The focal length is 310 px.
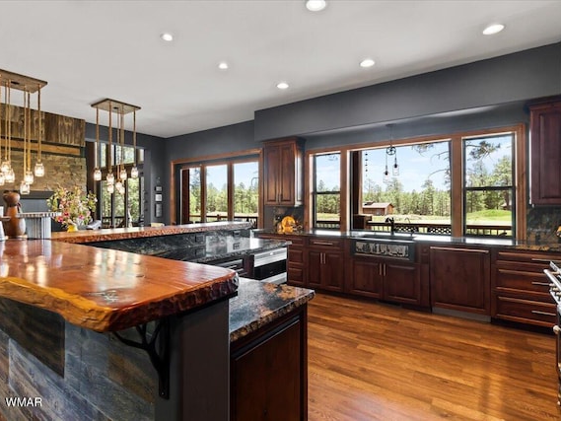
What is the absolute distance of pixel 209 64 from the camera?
363cm

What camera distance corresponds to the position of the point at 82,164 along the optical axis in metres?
5.84

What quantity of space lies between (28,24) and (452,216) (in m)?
5.14

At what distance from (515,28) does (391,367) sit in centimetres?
326

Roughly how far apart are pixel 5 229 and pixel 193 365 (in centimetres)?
185

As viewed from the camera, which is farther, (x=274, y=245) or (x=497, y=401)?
(x=274, y=245)

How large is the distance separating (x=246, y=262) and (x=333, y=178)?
2.71m

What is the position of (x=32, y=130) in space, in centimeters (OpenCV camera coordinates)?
(-415, -133, 516)

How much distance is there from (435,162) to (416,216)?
837 millimetres

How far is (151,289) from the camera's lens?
2.38 feet

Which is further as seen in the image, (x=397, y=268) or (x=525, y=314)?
(x=397, y=268)

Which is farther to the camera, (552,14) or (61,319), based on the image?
(552,14)

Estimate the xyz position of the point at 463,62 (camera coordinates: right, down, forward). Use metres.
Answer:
(2.11, -1.70, 3.60)

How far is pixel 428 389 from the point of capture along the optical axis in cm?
227

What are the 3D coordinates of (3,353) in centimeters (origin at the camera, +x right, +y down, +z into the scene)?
(-160, 82, 178)

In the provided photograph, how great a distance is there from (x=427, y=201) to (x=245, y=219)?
3.43m

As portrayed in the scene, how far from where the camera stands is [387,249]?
409 cm

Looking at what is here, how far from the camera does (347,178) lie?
509 cm

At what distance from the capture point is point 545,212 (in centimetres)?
365

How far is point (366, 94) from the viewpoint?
14.1 feet

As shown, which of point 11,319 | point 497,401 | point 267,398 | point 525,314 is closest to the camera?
point 267,398

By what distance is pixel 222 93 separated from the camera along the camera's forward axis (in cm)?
458

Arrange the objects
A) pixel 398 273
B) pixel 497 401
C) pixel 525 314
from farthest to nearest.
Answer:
pixel 398 273 > pixel 525 314 > pixel 497 401
